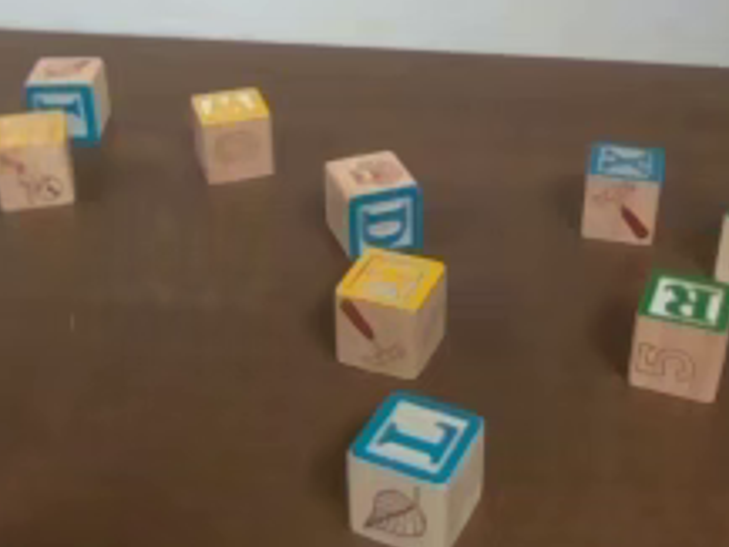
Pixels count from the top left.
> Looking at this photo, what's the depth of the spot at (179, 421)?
37.3 cm
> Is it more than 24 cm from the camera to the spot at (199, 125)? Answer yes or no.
yes
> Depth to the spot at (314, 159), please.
52.4 cm
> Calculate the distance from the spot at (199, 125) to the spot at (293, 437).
18.8 cm
